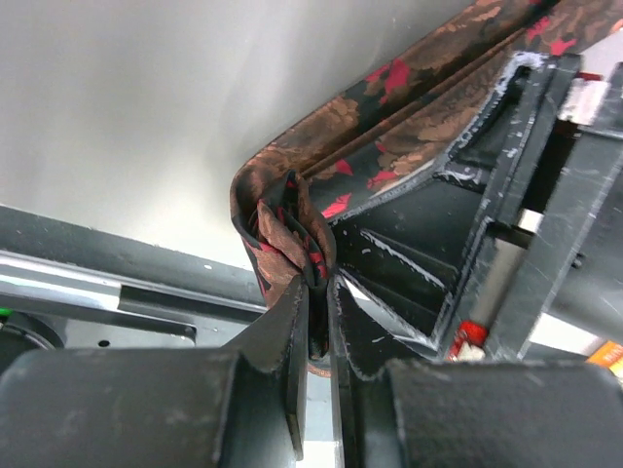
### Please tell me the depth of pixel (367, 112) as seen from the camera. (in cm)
18.6

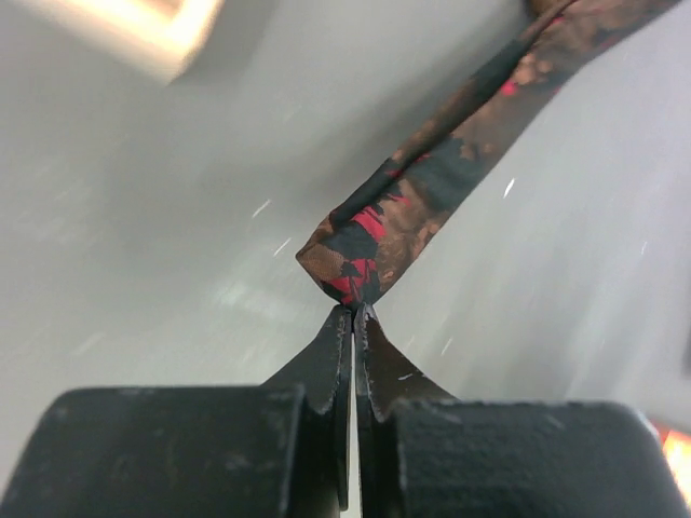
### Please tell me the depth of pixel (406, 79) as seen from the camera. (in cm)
21.2

